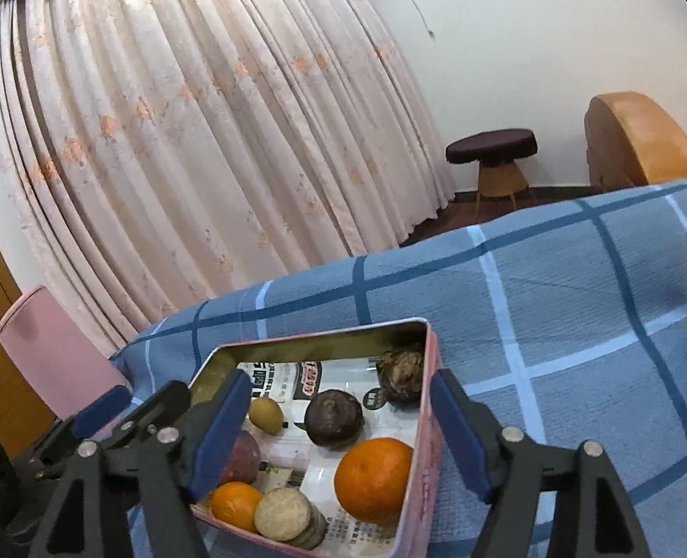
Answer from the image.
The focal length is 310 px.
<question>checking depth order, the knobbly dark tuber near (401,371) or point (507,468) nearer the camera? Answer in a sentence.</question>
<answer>Point (507,468) is the nearer one.</answer>
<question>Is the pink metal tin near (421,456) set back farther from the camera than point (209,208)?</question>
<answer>No.</answer>
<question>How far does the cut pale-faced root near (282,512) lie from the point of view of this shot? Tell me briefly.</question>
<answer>Maybe 12.2 cm.</answer>
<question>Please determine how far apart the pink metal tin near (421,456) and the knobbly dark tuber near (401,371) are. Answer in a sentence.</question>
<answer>It comes to 7.3 cm.</answer>
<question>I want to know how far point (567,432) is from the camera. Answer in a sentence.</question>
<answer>Point (567,432) sits about 11.9 cm away.</answer>
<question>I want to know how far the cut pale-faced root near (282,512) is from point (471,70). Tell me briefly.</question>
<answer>Somewhere around 249.0 cm.</answer>
